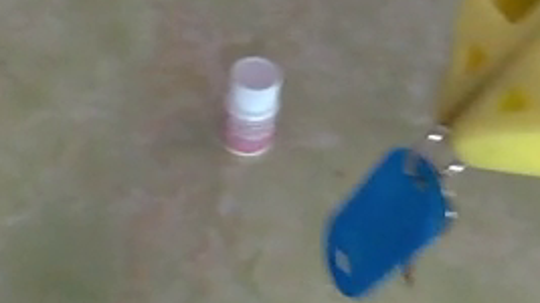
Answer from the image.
Measured across, the small white vial comes to 3 cm.
Based on the photo, the length of the small white vial is estimated at 6 cm.
Between the small white vial and the blue key, the one more in the foreground is the blue key.
The actual distance between the small white vial located at (251, 106) and the blue key located at (387, 227) is close to 25 cm.
